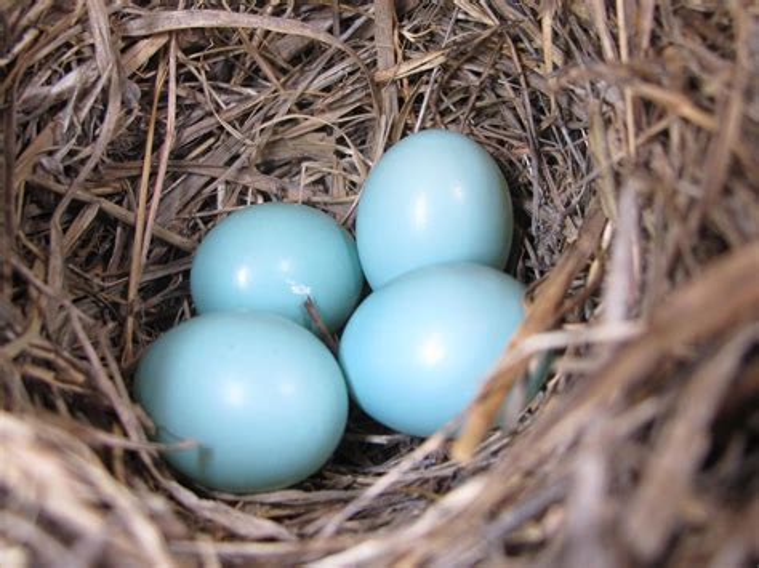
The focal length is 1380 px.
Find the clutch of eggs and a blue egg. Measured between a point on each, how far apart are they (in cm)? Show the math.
Clutch of eggs: at (385, 344), depth ≈ 13.6 cm
Blue egg: at (244, 400), depth ≈ 13.0 cm
Offset across the image ≈ 1.4 cm
Depth offset = 13.6 - 13.0 = 0.6 cm
Total distance = √(offset across the image² + depth offset²) = √(1.4² + 0.6²) = 1.5 cm
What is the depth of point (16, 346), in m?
0.123
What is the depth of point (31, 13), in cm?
14.0
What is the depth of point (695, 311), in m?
0.100
